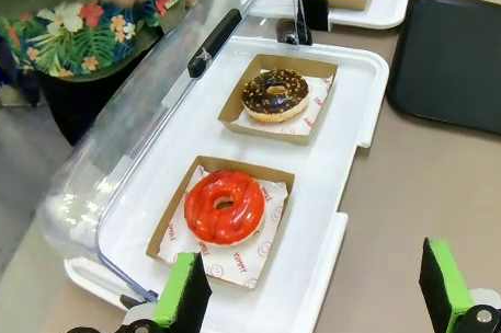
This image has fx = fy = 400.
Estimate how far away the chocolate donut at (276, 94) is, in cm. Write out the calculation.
True size ≈ 9.2 cm
Opposite edges: (242, 95), (309, 95)
Size in pixels = 309 - 242 = 67 px
Distance from the camera = focal length × true size / size in pixels = 400 × 9.2 / 67 = 54.9 cm
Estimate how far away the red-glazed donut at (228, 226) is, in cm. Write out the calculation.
True size ≈ 8.8 cm
Opposite edges: (185, 208), (263, 208)
Size in pixels = 263 - 185 = 78 px
Distance from the camera = focal length × true size / size in pixels = 400 × 8.8 / 78 = 45.1 cm
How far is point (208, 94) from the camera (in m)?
0.606
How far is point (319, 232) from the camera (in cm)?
43.3
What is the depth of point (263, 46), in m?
0.642
